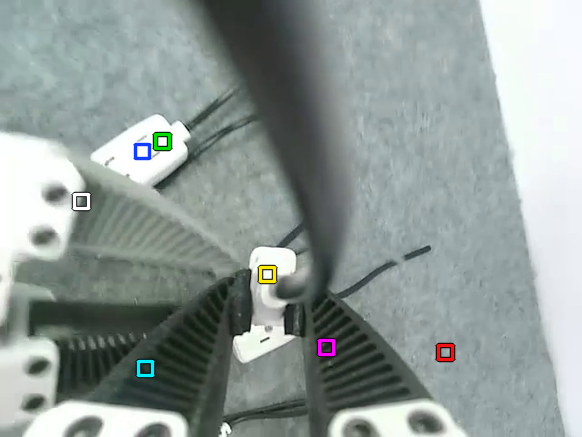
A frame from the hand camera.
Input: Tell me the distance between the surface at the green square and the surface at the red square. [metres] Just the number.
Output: 0.293
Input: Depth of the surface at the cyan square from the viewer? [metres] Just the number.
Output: 0.080
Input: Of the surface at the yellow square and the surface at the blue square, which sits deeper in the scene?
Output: surface at the blue square
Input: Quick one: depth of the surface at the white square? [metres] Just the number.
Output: 0.100
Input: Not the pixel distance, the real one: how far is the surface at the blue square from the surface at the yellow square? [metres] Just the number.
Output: 0.151
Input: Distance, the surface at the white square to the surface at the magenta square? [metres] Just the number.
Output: 0.068
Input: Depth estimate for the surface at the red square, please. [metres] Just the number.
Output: 0.363
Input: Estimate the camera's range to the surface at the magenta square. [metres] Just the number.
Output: 0.096
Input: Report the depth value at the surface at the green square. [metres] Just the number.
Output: 0.239
